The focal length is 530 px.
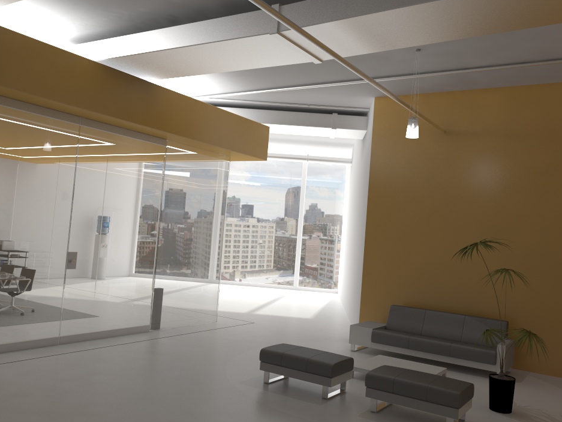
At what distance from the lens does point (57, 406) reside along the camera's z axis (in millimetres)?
5153

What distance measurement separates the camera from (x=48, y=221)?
7448 mm

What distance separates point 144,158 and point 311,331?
4.50m

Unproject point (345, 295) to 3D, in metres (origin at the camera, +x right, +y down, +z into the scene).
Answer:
(1.68, 2.20, 13.80)

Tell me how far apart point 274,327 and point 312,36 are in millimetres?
6464

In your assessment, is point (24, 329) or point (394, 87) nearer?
point (24, 329)

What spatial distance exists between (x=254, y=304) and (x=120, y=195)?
19.5 feet

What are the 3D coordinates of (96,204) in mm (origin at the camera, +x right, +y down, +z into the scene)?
(-2787, -100, 8079)

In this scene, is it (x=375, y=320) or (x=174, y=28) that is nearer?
(x=174, y=28)

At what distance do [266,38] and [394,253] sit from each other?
4.88 metres

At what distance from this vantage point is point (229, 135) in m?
9.83

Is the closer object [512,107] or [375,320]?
[512,107]

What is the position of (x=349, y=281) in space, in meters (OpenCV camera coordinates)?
(1.66, 1.70, 12.90)

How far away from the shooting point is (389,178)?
9.63 m

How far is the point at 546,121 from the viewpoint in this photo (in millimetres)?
8262

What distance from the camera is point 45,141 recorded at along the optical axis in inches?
289

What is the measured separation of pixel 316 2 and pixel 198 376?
4539 mm

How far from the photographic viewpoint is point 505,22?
5225 mm

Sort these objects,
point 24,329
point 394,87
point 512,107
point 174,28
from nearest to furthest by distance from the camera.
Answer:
point 174,28
point 24,329
point 512,107
point 394,87

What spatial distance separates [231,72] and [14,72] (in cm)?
365

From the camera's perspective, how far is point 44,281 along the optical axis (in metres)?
7.43

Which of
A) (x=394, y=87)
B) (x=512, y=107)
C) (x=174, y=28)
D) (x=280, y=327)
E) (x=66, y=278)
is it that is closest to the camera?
(x=174, y=28)

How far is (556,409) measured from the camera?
20.4ft
